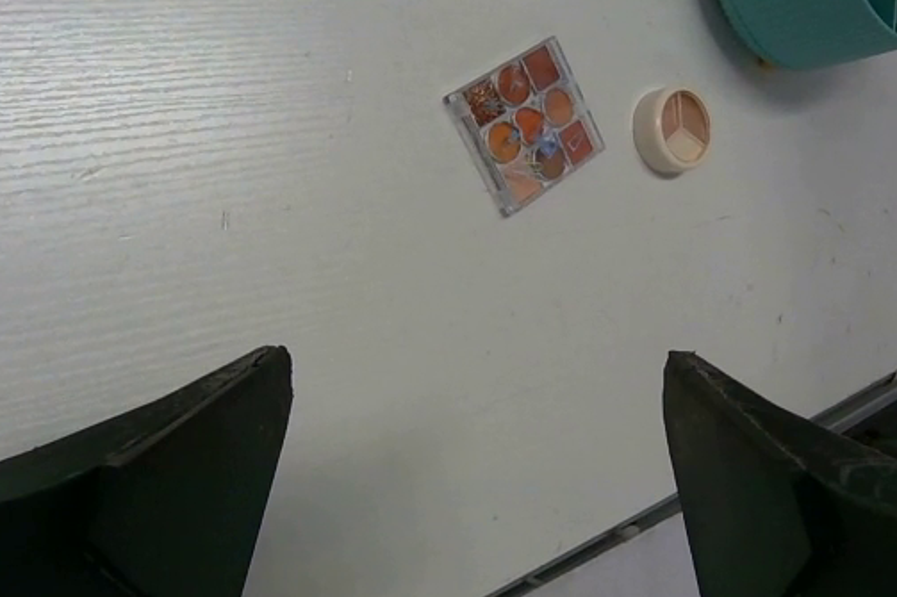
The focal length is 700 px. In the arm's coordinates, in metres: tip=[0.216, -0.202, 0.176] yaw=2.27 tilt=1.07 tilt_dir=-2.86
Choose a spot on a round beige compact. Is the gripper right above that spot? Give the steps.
Round beige compact: at (673, 120)
Spot straight below the gripper: (248, 341)
Gap right in the picture ≈ 0.228 m
Gap up in the picture ≈ 0.122 m
Picture right, in the arm's axes = (cos(yaw), sin(yaw)) = (cos(2.27), sin(2.27)) = (-0.644, 0.765)
Picture up, in the arm's axes = (-sin(yaw), cos(yaw)) = (-0.765, -0.644)
Move = gap right × picture right + gap up × picture up = 0.228 × (-0.644, 0.765) + 0.122 × (-0.765, -0.644) = (-0.240, 0.096) m
Target = tip + move = (0.216, -0.202) + (-0.240, 0.096) = (-0.024, -0.106) m
Distance to move = √((-0.240)² + 0.096²) = 0.258 m
Lined up (within 0.02 m)? 0.258 ≥ 0.02, so no
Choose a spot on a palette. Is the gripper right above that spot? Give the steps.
Palette: at (525, 123)
Spot straight below the gripper: (248, 341)
Gap right in the picture ≈ 0.131 m
Gap up in the picture ≈ 0.106 m
Picture right, in the arm's axes = (cos(yaw), sin(yaw)) = (cos(2.27), sin(2.27)) = (-0.644, 0.765)
Picture up, in the arm's axes = (-sin(yaw), cos(yaw)) = (-0.765, -0.644)
Move = gap right × picture right + gap up × picture up = 0.131 × (-0.644, 0.765) + 0.106 × (-0.765, -0.644) = (-0.165, 0.032) m
Target = tip + move = (0.216, -0.202) + (-0.165, 0.032) = (0.051, -0.170) m
Distance to move = √((-0.165)² + 0.032²) = 0.168 m
Lined up (within 0.02 m)? 0.168 ≥ 0.02, so no
